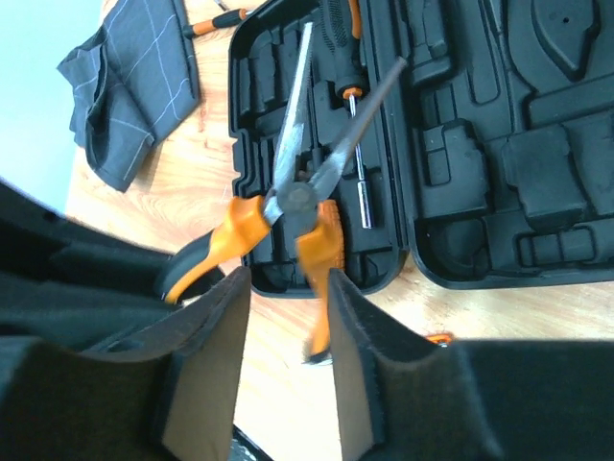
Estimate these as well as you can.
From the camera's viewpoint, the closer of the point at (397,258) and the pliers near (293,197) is the pliers near (293,197).
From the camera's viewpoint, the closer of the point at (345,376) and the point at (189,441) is the point at (189,441).
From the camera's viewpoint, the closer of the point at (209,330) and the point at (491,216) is the point at (209,330).
